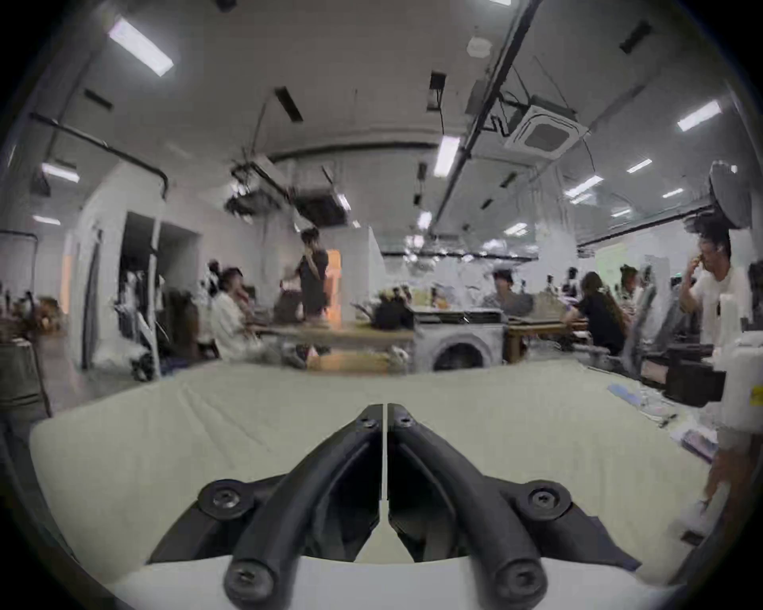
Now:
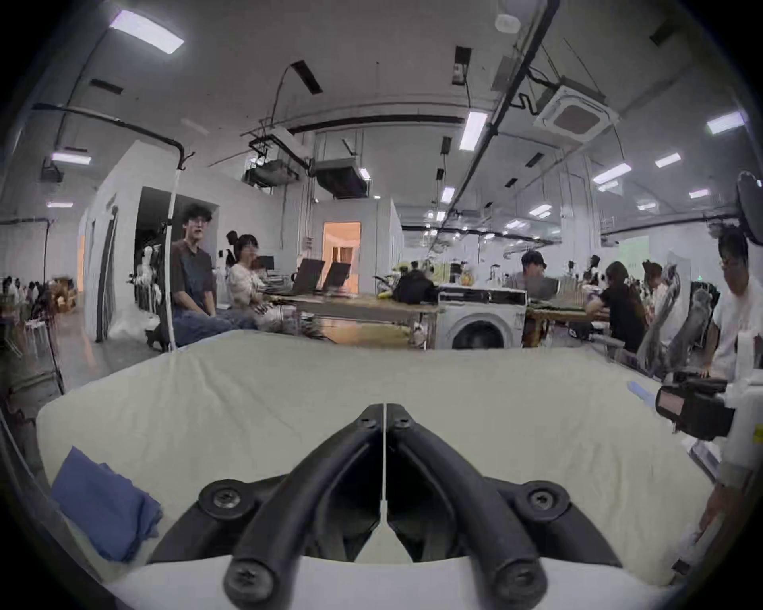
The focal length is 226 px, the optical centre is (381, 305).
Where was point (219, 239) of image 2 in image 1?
[201, 268]
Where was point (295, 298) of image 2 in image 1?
[277, 328]
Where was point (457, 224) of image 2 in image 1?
[436, 248]
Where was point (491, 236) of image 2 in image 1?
[470, 258]
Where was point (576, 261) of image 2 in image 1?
[553, 274]
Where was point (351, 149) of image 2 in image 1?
[330, 177]
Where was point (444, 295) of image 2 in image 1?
[423, 319]
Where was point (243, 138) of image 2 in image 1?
[225, 166]
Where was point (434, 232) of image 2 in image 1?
[413, 258]
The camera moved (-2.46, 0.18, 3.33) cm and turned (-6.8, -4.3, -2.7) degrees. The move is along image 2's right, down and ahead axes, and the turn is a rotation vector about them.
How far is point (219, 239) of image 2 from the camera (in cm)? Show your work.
Same point in image 1: (201, 268)
Lens distortion: too large to triangulate
Estimated depth ~ 377.5 cm
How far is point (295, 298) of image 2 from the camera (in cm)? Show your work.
Same point in image 1: (277, 328)
Lens distortion: too large to triangulate
Estimated depth ~ 116.4 cm
